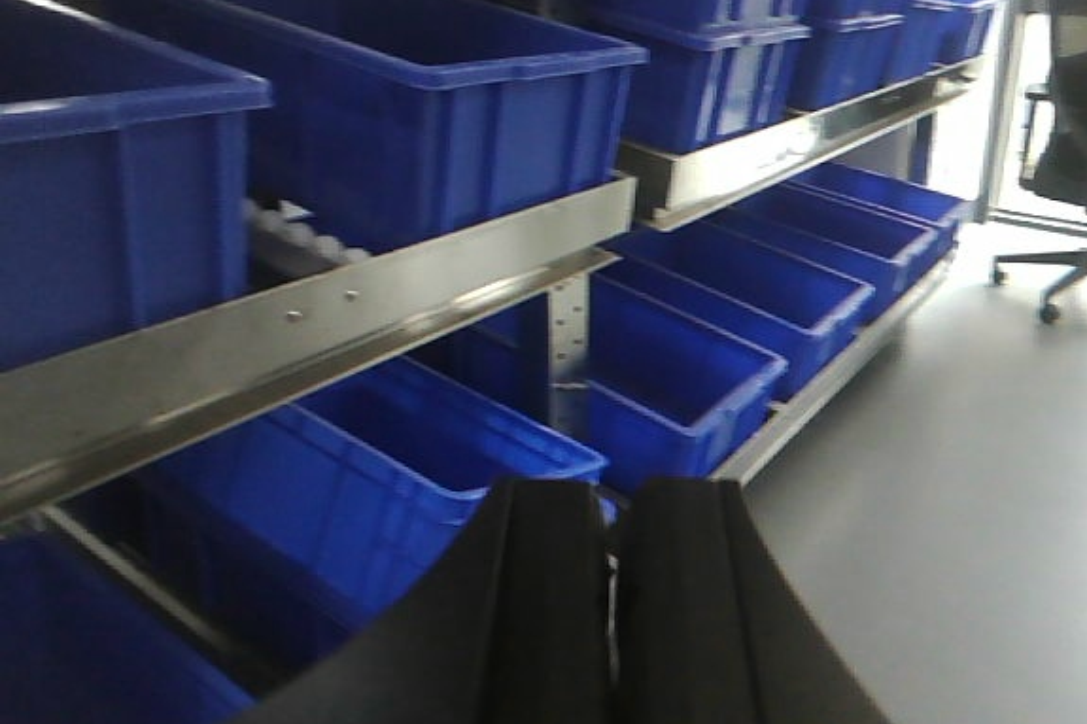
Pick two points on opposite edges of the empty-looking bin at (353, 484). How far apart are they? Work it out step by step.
Physical span ≈ 41.8 cm
Opposite edges: (189, 590), (488, 398)
Apparent span = sqrt((488 - 189)^2 + (590 - 398)^2) = 355 px
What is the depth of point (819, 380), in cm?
185.9
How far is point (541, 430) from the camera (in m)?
1.168
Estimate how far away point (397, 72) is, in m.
0.739
